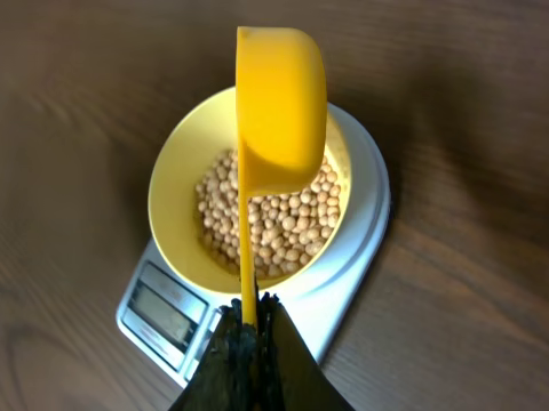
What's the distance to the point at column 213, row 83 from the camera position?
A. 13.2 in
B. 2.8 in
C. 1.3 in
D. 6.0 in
A. 13.2 in

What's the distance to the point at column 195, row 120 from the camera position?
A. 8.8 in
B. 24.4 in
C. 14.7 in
A. 8.8 in

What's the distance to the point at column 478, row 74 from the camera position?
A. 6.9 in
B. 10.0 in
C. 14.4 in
B. 10.0 in

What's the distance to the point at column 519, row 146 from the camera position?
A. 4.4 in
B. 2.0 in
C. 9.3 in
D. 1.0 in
C. 9.3 in

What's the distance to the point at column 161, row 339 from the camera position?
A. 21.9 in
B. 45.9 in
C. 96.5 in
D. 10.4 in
D. 10.4 in

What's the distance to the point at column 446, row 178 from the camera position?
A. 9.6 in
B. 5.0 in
A. 9.6 in

